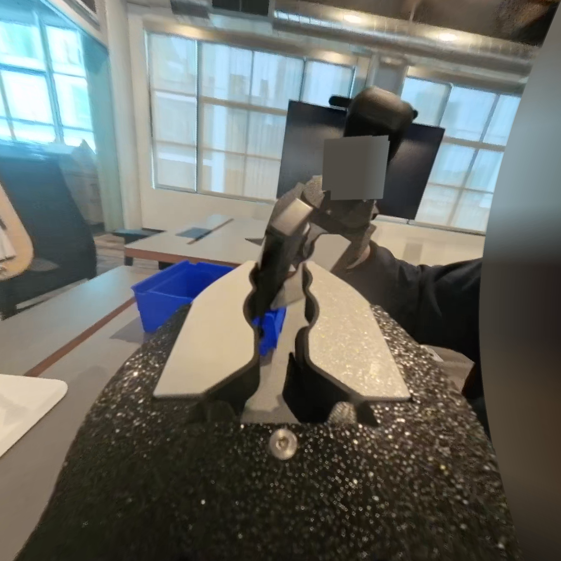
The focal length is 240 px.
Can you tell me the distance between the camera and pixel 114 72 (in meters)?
3.090

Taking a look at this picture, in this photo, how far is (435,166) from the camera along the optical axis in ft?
12.447

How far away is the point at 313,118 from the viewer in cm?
242.2

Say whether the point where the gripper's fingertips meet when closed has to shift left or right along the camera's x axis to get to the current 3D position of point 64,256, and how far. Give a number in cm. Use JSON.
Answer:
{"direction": "left", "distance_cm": 97.0}

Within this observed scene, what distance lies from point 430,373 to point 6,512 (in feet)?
1.259

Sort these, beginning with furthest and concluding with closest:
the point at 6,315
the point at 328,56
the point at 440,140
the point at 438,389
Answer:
the point at 328,56 → the point at 440,140 → the point at 6,315 → the point at 438,389

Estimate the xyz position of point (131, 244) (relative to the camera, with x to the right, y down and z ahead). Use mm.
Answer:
(-521, -125, 821)

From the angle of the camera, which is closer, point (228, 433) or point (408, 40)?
point (228, 433)

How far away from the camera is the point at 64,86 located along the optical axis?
132.62 inches

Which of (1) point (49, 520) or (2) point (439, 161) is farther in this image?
(2) point (439, 161)

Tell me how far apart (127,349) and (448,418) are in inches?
20.13

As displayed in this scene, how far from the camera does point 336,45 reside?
2.824m

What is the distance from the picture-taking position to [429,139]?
2476 millimetres

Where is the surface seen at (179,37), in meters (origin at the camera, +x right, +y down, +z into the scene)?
(-1.400, -3.374, 3.265)

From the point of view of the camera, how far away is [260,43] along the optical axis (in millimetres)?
3224

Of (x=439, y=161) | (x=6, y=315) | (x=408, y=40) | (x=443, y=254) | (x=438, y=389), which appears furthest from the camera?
(x=443, y=254)

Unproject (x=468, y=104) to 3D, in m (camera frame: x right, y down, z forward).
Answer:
(2.805, -2.626, 3.516)

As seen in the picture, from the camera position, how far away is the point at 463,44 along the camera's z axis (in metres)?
2.657

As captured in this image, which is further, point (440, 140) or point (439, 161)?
point (439, 161)

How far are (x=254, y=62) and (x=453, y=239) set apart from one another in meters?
4.181

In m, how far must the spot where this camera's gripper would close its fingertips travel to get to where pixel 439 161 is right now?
4.825

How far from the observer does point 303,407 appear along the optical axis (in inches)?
14.52

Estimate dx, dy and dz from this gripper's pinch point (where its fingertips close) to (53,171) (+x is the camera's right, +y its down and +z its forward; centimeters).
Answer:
(-101.4, -47.9, 90.7)

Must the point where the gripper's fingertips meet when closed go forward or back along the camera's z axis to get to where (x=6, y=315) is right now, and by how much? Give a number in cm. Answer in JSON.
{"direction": "forward", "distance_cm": 62.4}

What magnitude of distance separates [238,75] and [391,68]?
2121 millimetres

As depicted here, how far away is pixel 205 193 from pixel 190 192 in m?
0.240

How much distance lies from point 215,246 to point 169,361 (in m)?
0.957
